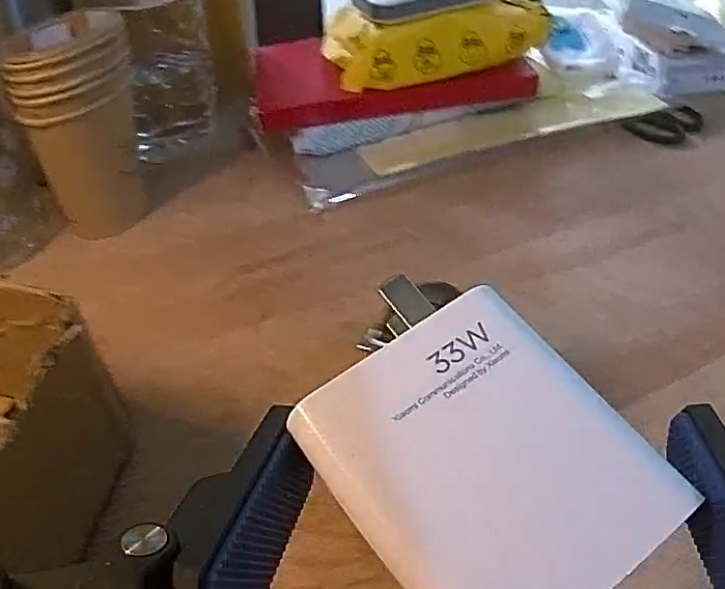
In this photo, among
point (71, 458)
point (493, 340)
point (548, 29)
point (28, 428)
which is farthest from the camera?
point (548, 29)

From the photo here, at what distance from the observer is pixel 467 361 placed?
10.8 cm

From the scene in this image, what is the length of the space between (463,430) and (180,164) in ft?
1.142

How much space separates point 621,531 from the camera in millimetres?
87

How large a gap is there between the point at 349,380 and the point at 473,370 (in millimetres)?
21

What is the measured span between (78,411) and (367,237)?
0.176 meters

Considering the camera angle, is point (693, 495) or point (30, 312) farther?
point (30, 312)

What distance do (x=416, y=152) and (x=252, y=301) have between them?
0.473 feet

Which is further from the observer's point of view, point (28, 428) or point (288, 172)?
point (288, 172)

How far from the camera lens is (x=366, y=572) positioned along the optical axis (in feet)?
0.646

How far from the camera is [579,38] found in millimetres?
421

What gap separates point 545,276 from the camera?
11.45 inches

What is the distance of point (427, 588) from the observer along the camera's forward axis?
9.0 cm

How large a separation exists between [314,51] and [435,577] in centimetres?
39.6

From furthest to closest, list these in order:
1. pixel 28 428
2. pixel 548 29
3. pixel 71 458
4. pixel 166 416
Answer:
pixel 548 29
pixel 166 416
pixel 71 458
pixel 28 428

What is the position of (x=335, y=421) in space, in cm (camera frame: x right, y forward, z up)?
(-0.5, 10.7, -2.1)

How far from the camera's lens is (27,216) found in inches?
13.04

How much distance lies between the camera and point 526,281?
0.289 m

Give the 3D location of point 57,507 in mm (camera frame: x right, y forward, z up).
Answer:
(-102, 185, -70)

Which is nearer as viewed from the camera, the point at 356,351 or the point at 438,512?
the point at 438,512

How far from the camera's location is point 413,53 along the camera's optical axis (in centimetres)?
35.8

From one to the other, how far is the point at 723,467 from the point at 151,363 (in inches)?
9.55

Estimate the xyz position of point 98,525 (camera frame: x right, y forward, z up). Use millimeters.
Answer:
(-102, 216, -86)
